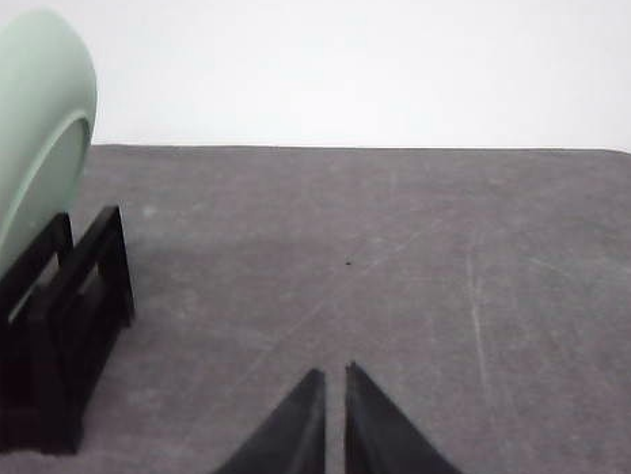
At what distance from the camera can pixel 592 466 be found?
293 millimetres

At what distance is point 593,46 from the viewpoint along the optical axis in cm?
68.1

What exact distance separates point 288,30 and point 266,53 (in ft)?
0.113

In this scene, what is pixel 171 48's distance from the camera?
680mm

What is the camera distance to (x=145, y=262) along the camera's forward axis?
1.542 ft

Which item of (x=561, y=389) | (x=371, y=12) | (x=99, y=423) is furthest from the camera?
(x=371, y=12)

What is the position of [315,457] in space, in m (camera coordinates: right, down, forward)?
(0.000, 0.034, 0.096)

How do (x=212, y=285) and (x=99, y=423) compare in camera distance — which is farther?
(x=212, y=285)

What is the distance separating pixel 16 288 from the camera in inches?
11.13

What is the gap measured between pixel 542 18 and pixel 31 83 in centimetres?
57.9

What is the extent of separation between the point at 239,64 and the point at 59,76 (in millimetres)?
437

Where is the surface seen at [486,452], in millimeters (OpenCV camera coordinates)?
(84, 106, 300)

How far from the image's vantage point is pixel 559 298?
16.99 inches

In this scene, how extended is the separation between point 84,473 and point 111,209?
14.7 centimetres

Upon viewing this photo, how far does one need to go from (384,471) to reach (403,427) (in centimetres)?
1.5

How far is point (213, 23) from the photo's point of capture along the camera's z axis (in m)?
0.670

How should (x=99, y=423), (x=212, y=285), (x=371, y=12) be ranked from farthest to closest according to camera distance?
(x=371, y=12) → (x=212, y=285) → (x=99, y=423)

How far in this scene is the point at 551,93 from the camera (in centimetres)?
70.3

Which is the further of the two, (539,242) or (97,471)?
(539,242)

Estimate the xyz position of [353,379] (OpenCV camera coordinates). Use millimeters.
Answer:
(7, 28, 118)

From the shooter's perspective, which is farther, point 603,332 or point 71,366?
point 603,332

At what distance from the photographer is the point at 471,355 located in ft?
1.216

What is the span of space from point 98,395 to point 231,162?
1.234 feet
